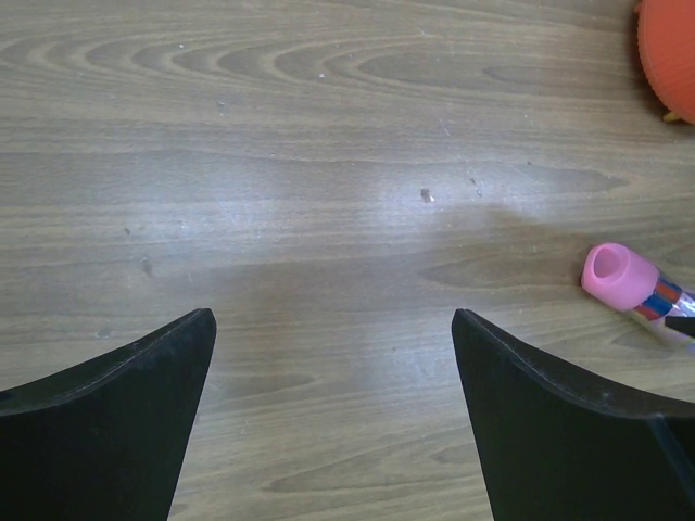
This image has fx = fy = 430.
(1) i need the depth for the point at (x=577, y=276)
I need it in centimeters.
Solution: 33.6 centimeters
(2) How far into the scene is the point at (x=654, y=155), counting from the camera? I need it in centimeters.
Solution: 34.9 centimeters
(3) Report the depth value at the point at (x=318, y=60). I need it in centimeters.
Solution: 28.6 centimeters
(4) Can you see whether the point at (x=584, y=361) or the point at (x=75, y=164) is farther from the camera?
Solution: the point at (x=584, y=361)
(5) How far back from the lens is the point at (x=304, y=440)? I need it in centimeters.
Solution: 29.2 centimeters
